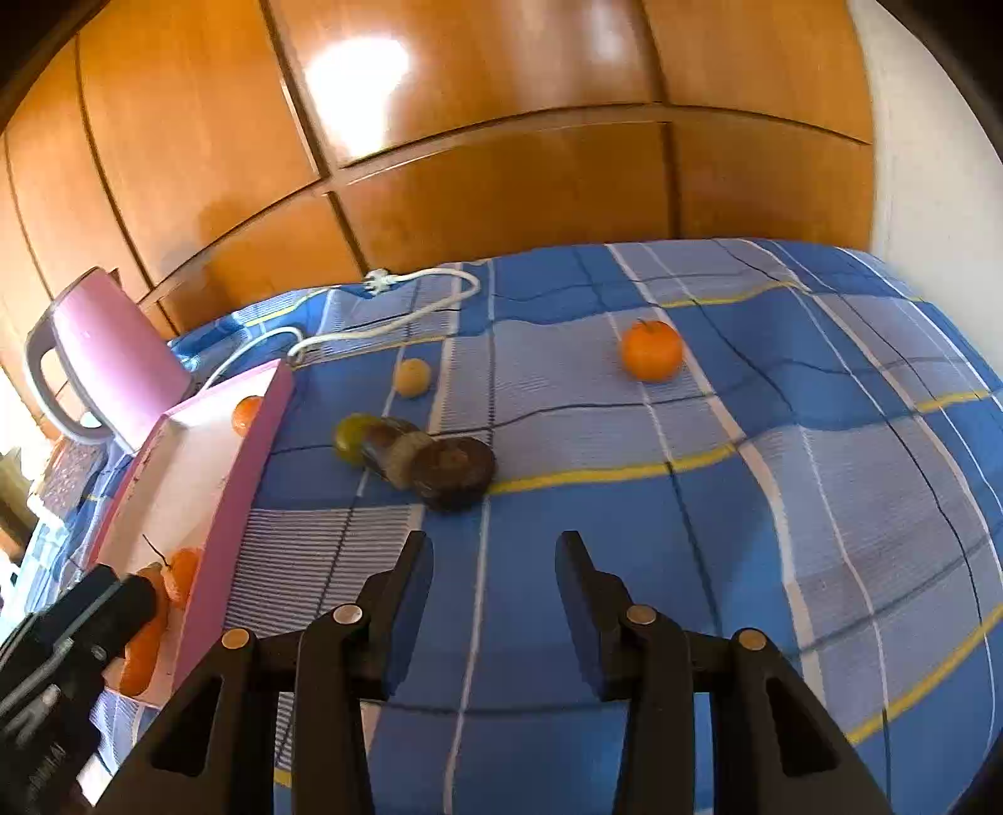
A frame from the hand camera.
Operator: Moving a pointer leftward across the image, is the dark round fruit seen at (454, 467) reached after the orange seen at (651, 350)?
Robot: yes
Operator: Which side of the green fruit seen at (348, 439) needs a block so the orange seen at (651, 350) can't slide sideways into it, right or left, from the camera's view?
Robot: right
